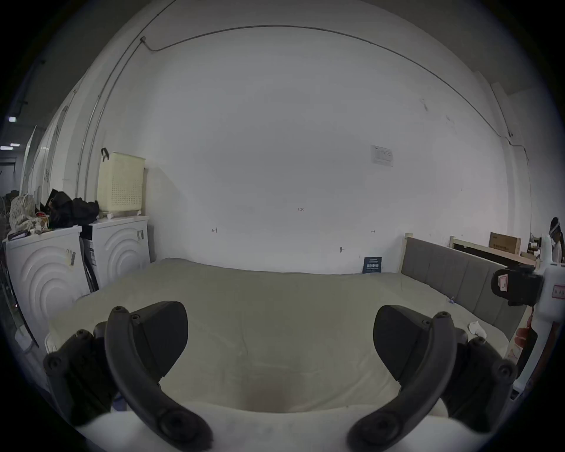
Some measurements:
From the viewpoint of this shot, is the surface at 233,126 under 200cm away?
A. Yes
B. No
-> A. Yes
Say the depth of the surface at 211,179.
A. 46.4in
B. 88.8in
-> A. 46.4in
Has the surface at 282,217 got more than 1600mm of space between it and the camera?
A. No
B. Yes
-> A. No
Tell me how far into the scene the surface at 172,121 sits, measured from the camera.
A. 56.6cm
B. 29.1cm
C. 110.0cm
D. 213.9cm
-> C. 110.0cm
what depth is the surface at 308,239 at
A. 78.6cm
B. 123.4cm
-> B. 123.4cm
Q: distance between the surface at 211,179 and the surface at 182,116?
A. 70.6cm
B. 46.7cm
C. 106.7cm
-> A. 70.6cm
